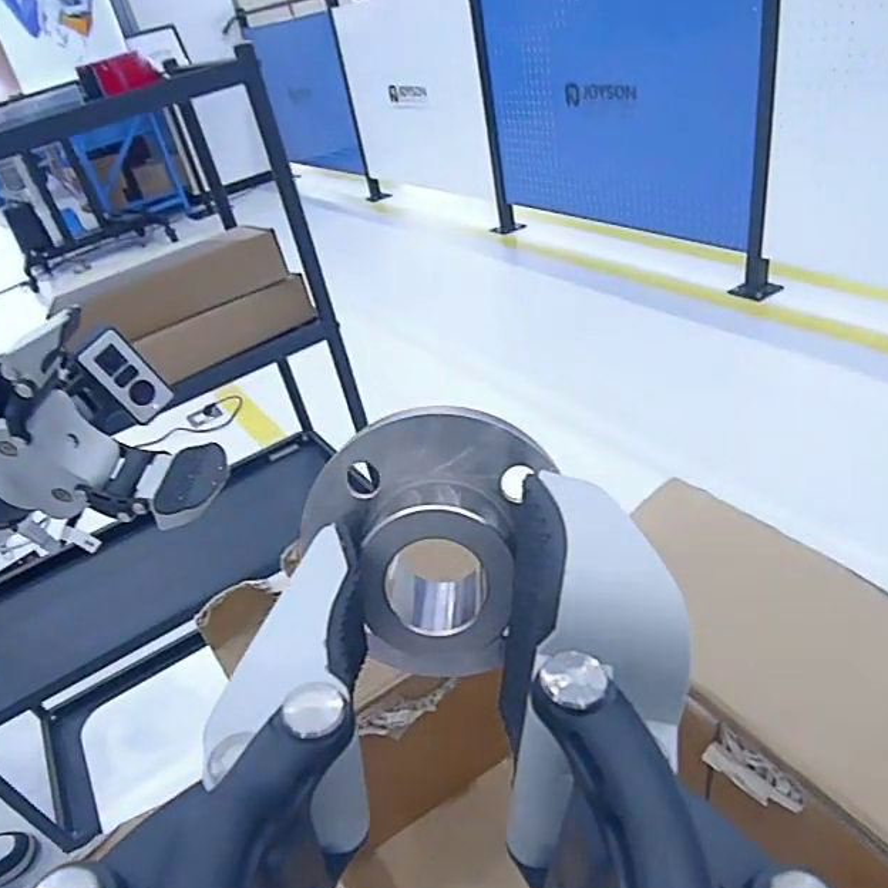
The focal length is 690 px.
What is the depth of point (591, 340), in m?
2.310
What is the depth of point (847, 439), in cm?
171.3
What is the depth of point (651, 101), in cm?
234.2
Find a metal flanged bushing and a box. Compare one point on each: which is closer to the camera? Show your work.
Metal flanged bushing: pixel (423, 485), depth ≈ 13.1 cm
Box: pixel (860, 736), depth ≈ 36.0 cm
Compare the depths: 13.1 < 36.0
Closer: metal flanged bushing
